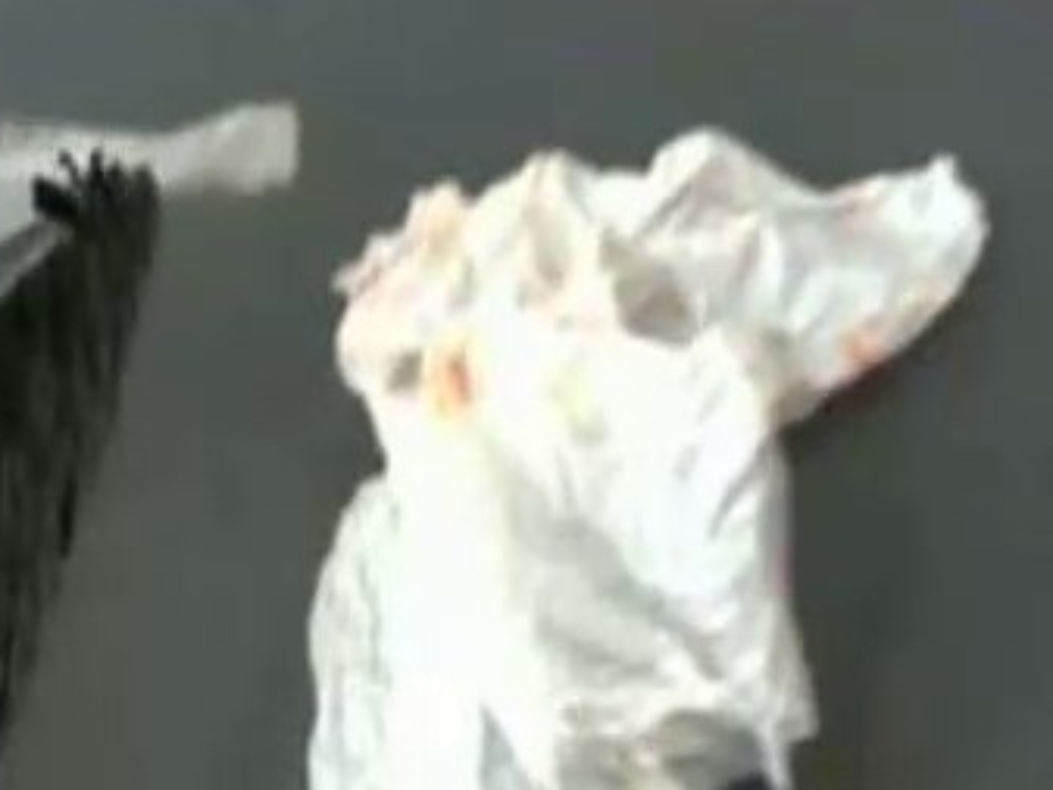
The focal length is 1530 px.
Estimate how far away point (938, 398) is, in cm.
18.9
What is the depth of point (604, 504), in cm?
15.0
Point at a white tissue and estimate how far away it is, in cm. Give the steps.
Location: (554, 638)
Edges: (328, 562), (809, 730)
Apparent size = √((809 - 328)² + (730 - 562)²) = 509 px
Real size ≈ 5.3 cm
Distance = focal length · real size / apparent size = 1530 · 5.3 / 509 = 15.9 cm
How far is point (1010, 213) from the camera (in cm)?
21.3
